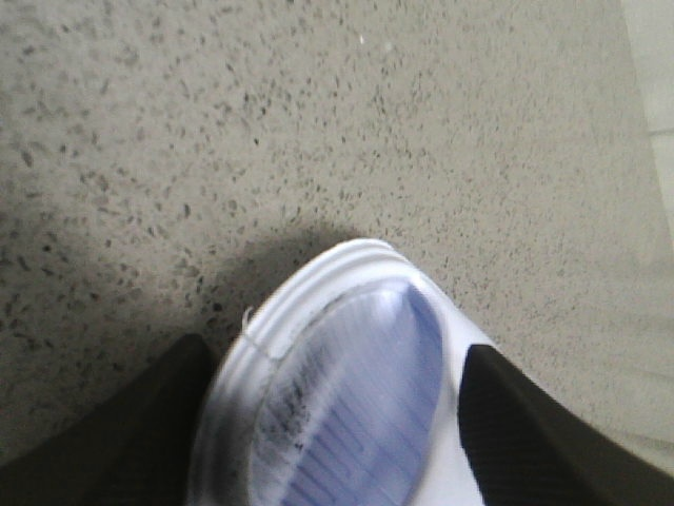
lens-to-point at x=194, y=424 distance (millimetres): 104
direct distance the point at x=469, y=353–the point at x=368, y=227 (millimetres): 71
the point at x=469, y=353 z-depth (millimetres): 112
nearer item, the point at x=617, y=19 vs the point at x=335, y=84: point at x=335, y=84
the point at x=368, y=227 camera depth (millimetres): 175
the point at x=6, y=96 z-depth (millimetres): 98
